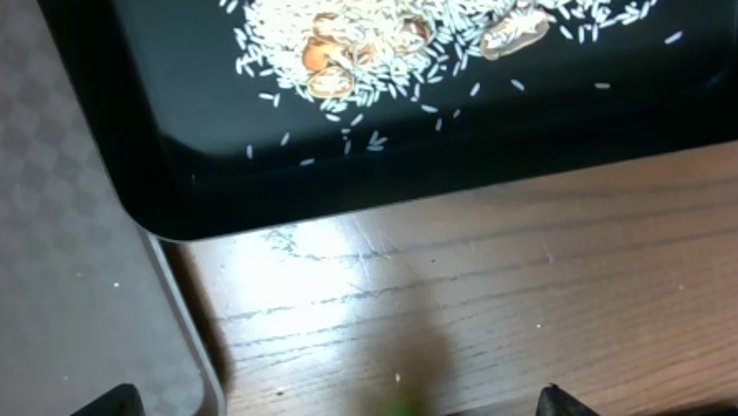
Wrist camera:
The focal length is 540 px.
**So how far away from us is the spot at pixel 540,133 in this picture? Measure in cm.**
24.3 cm or so.

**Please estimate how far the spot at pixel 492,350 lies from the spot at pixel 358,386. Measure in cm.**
Roughly 7.9 cm in a straight line.

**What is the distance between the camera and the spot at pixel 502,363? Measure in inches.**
Its depth is about 11.9 in.

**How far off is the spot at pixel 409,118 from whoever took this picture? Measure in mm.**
Close to 241 mm.

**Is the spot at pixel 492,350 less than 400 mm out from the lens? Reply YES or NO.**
YES

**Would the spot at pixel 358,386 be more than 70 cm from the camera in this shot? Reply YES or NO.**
NO

